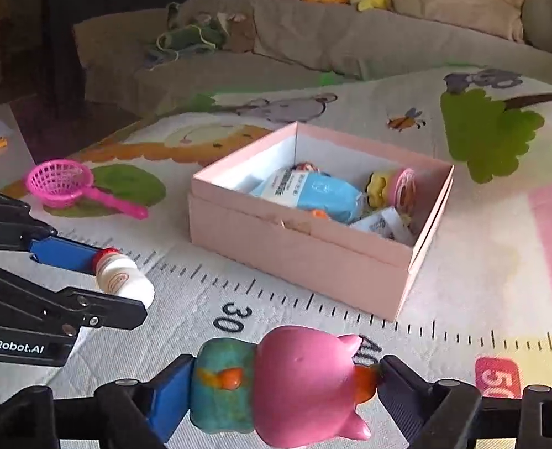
Is the point at column 87, row 63 in front of the point at column 194, row 336, as seen from the camera? Reply YES or NO. Answer: NO
Is the point at column 61, row 416 in front of the point at column 471, row 4, as seen from the camera? Reply YES or NO. Answer: YES
Is the point at column 236, row 234 in front of the point at column 164, row 186, as seen from the camera? Reply YES or NO. Answer: YES
Range to the point at column 379, row 13? (in millimetres) Answer: roughly 1264 mm
